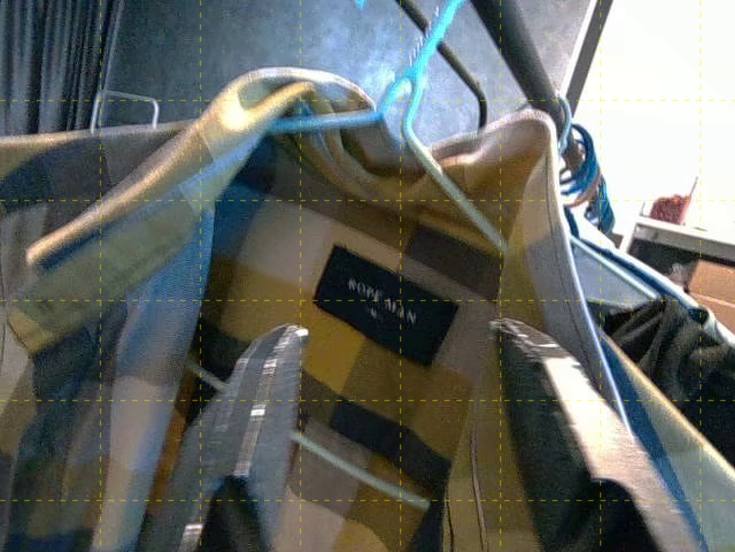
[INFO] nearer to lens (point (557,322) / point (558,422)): Point (558,422)
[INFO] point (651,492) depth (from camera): 2.5 inches
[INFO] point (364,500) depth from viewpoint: 7.8 inches
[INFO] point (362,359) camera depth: 8.0 inches
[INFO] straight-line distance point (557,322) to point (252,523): 3.2 inches
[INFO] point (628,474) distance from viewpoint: 2.6 inches
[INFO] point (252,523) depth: 2.7 inches
